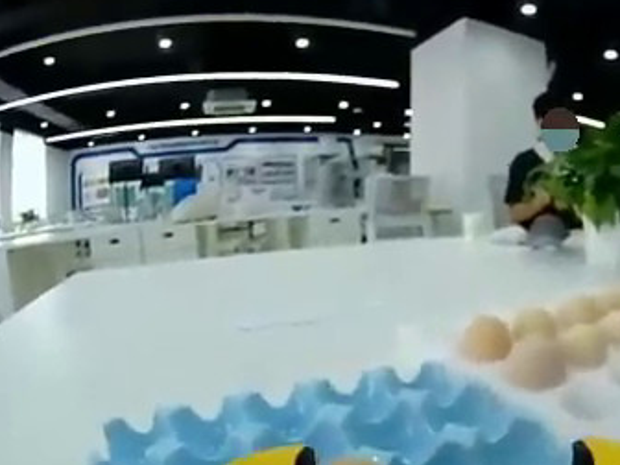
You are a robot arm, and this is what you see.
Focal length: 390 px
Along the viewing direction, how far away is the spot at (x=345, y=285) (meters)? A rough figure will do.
0.65

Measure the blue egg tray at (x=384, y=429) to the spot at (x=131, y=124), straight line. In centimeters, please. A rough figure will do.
676

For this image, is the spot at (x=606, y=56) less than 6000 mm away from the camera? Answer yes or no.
yes

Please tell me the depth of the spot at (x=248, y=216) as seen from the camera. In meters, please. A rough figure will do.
3.10

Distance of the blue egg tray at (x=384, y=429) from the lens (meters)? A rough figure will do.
0.19

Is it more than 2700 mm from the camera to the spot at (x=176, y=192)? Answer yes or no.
yes

